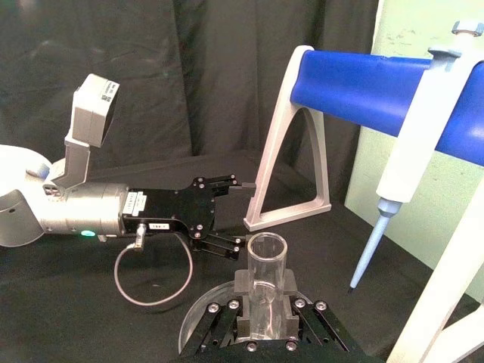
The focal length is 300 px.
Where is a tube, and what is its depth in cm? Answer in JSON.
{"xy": [266, 247], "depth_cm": 14.3}
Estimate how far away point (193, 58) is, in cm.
67.9
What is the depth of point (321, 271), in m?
0.411
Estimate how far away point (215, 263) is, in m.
0.413
